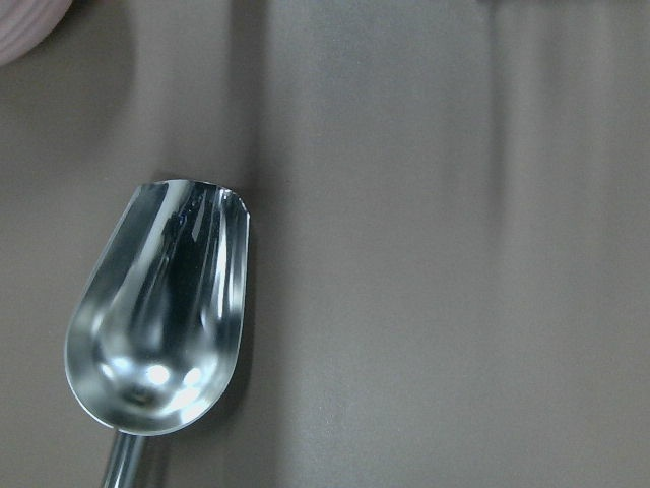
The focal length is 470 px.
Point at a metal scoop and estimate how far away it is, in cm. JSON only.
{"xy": [157, 316], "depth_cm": 26.2}
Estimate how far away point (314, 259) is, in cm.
29.8
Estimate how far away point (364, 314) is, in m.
0.30
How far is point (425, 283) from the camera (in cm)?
29.6
